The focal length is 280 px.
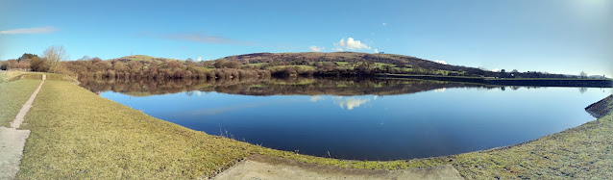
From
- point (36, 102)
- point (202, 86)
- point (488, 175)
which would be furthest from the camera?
point (202, 86)

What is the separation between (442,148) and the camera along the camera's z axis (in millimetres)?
15180

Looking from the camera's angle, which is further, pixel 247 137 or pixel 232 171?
pixel 247 137

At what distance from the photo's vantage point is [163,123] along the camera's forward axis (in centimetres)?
1695

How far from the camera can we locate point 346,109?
29.6 meters

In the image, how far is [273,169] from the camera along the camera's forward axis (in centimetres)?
962

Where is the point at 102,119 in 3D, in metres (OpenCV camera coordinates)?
(-10.82, 1.58, 15.02)

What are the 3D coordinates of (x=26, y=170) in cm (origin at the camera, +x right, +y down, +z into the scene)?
(-753, 217, 762)

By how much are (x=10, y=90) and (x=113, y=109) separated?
675 inches

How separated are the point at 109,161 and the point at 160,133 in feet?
15.5

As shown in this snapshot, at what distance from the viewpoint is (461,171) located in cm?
954

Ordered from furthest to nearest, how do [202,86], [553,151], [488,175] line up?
[202,86] → [553,151] → [488,175]

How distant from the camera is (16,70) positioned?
194 ft

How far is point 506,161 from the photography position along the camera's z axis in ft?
34.8

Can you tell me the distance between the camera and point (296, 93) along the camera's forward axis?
4788 centimetres

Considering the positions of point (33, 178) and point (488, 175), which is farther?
point (488, 175)

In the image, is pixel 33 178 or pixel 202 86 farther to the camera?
pixel 202 86

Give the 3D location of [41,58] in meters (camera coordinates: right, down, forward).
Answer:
(-68.36, -8.19, 73.19)

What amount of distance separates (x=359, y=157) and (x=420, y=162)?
2977mm

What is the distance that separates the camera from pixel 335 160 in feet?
37.7

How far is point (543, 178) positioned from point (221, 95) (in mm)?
41226

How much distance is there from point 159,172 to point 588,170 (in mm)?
13275

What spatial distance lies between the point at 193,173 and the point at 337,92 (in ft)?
142
